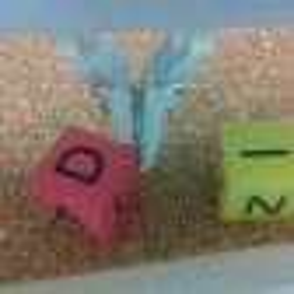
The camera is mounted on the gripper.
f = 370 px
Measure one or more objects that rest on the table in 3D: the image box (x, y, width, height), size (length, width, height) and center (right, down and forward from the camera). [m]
red letter cube: [28, 126, 112, 116]; [0.043, 0.033, 0.043]; [-0.023, 0.016, 0.170] m

